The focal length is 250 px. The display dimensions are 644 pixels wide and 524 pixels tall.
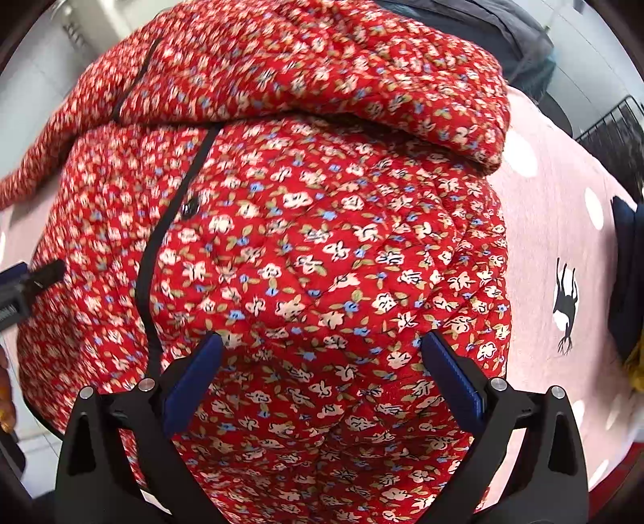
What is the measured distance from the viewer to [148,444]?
0.127 feet

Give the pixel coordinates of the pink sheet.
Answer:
(564, 249)

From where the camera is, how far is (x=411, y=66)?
0.948ft
